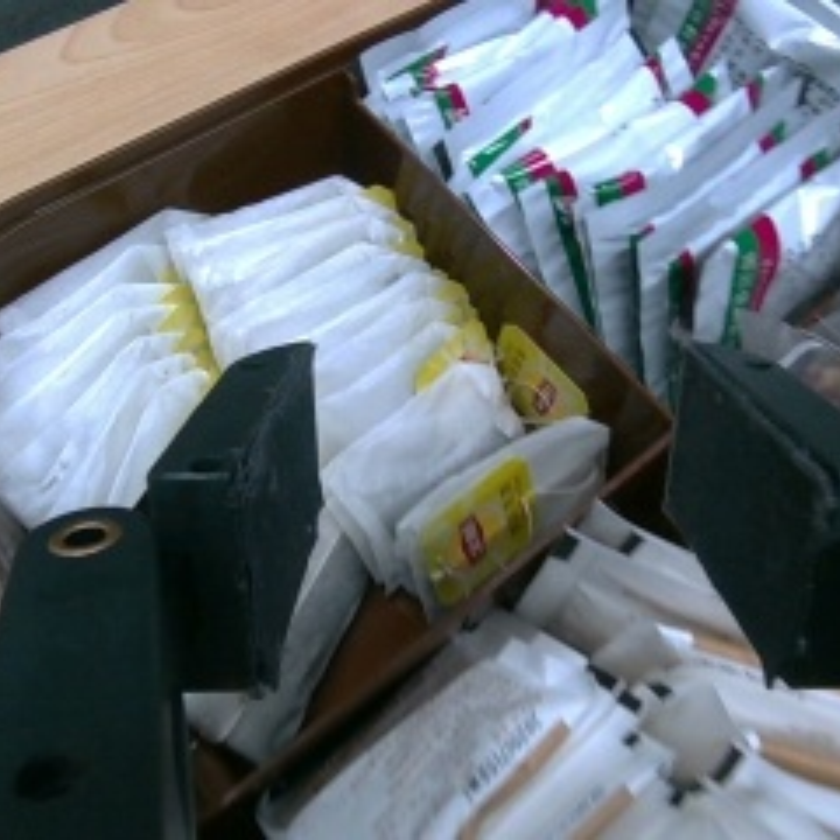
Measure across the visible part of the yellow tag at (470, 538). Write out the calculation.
Actual size ≈ 2.9 cm
Endpoints: (427, 572), (530, 494)
Apparent size = sqrt((530 - 427)^2 + (572 - 494)^2) = 129 px
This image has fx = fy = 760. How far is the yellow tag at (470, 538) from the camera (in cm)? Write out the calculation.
Distance from the camera = focal length * actual size / apparent size = 760 * 2.9 / 129 = 17.1 cm
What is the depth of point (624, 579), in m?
0.153
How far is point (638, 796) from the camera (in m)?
0.136
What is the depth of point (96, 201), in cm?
17.6
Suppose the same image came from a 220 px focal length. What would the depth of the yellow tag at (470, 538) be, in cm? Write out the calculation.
Distance from the camera = focal length * actual size / apparent size = 220 * 2.9 / 129 = 4.9 cm
